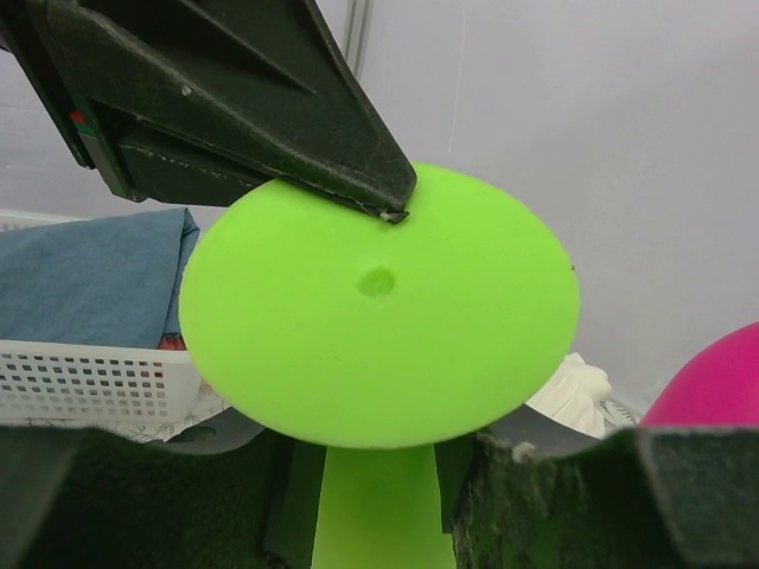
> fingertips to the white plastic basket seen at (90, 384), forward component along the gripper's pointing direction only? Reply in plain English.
Along the tool axis, the white plastic basket sits beyond the tool tip by 4 inches.
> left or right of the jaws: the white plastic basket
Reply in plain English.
To bring the tool in line with the white plastic basket, nudge it left.
